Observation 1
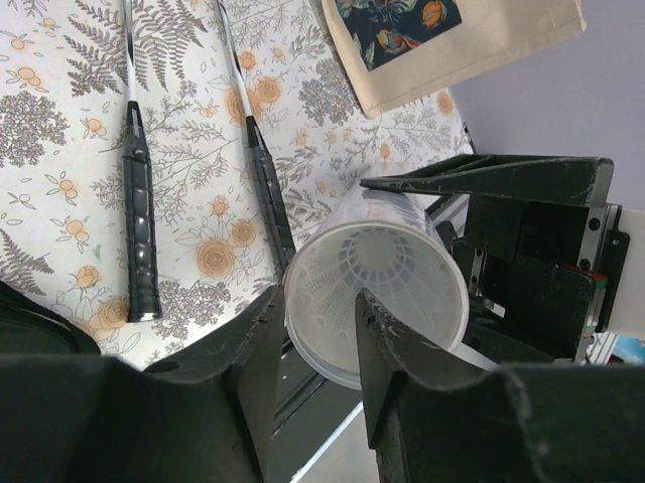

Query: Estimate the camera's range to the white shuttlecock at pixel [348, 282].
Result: Around 17.4 cm.
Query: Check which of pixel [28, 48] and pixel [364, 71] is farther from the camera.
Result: Pixel [364, 71].
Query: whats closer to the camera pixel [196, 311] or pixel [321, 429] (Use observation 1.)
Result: Pixel [196, 311].
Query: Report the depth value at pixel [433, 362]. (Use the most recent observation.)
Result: Around 7.8 cm.
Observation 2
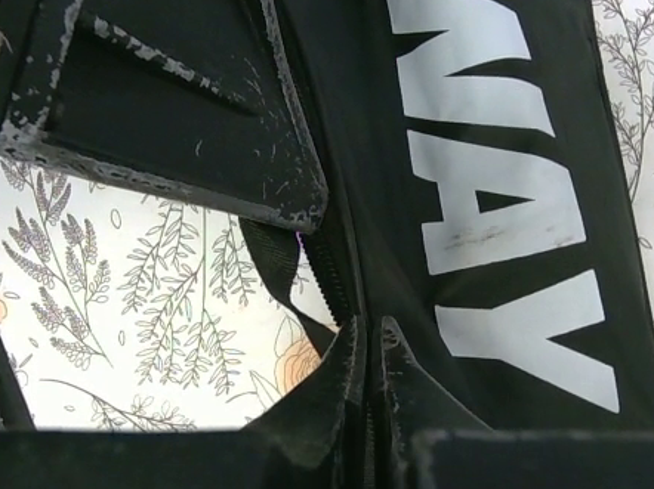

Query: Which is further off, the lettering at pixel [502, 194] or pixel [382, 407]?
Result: The lettering at pixel [502, 194].
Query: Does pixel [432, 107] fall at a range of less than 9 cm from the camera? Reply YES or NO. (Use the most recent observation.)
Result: NO.
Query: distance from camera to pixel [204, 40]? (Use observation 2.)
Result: Around 11.9 cm.
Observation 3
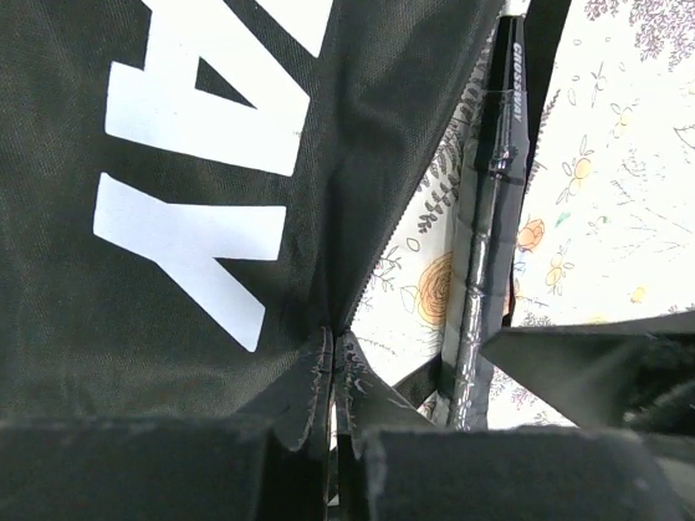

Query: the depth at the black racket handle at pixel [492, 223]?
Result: Around 20.4 cm.
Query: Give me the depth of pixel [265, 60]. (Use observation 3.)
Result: Around 12.7 cm.
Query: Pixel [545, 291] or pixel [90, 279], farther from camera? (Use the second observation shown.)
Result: Pixel [90, 279].
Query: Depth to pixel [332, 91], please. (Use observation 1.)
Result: Around 51.0 cm.
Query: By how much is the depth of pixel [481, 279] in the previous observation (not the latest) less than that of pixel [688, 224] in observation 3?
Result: 16.1 cm.
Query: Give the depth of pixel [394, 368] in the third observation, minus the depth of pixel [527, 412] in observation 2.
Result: 6.9 cm.
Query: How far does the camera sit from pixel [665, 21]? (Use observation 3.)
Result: Around 24.6 cm.
